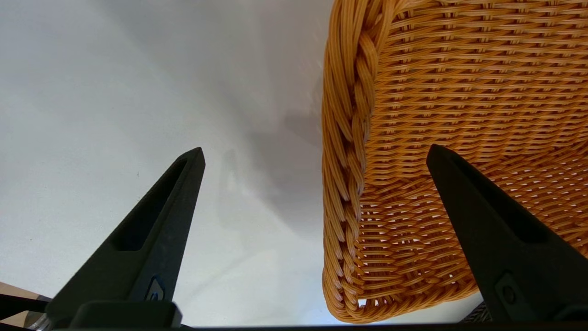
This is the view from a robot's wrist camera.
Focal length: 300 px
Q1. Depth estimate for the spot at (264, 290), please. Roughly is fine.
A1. about 29 centimeters

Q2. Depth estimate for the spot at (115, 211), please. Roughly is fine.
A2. about 19 centimeters

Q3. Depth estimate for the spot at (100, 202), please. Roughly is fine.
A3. about 19 centimeters

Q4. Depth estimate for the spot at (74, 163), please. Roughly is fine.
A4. about 17 centimeters

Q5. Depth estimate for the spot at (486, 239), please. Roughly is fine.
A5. about 9 centimeters

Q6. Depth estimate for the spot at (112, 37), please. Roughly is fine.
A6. about 14 centimeters

